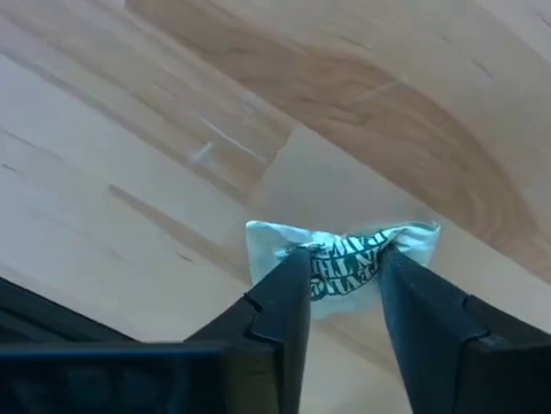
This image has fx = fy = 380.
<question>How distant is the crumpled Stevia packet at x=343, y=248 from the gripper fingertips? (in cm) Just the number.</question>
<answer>0.8</answer>
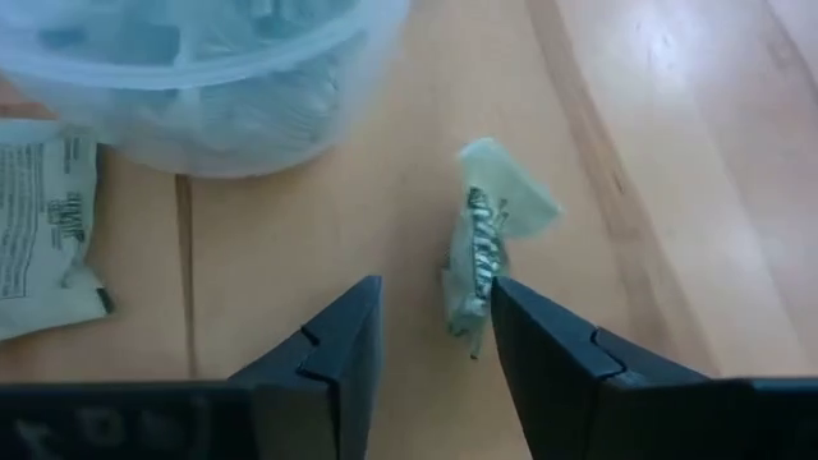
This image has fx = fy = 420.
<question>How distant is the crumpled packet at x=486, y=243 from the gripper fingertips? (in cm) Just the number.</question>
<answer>1.8</answer>
